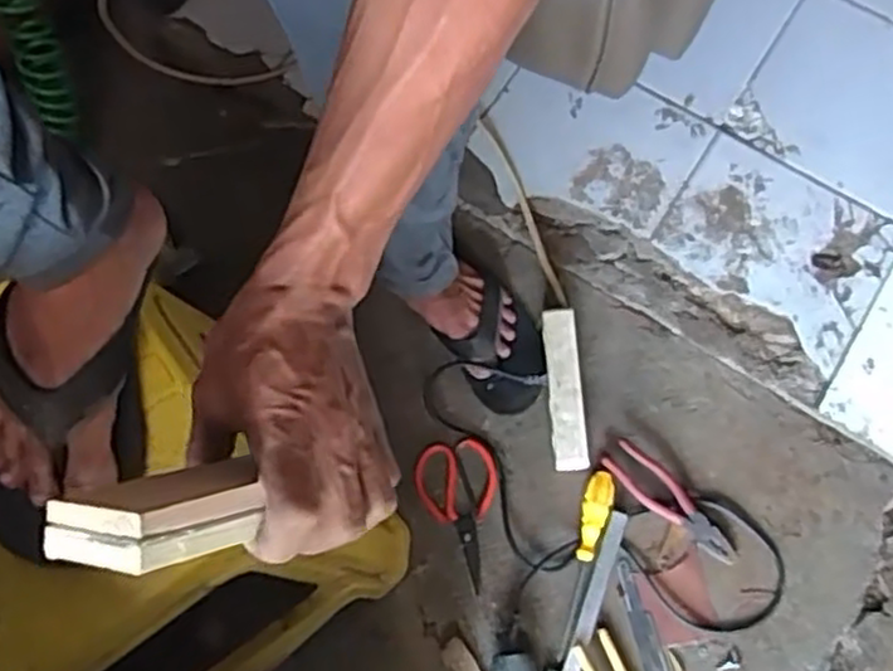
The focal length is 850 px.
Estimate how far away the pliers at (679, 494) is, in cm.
106.9
